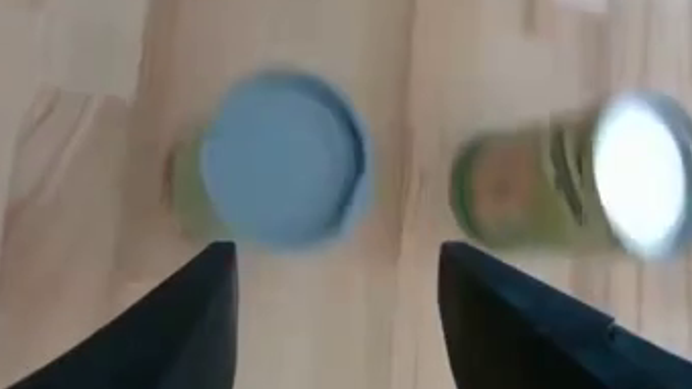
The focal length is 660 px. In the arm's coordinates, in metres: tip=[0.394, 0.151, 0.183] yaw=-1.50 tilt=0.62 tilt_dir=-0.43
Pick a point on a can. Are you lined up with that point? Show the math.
Can: pixel (589, 182)
Spot straight below the gripper: (163, 268)
Gap right in the image ≈ 0.153 m
Gap up in the image ≈ 0.034 m
Image right, in the arm's axes = (cos(yaw), sin(yaw)) = (cos(-1.50), sin(-1.50)) = (0.071, -0.997)
Image up, in the arm's axes = (-sin(yaw), cos(yaw)) = (0.997, 0.071)
Move = gap right · image right + gap up · image up = 0.153 · (0.071, -0.997) + 0.034 · (0.997, 0.071) = (0.045, -0.150) m
New position = tip + move = (0.394, 0.151) + (0.045, -0.150) = (0.439, 0.001) m
Length of the move = √(0.045² + (-0.150)²) = 0.157 m
Lined up (within 0.02 m)? 0.157 ≥ 0.02, so no
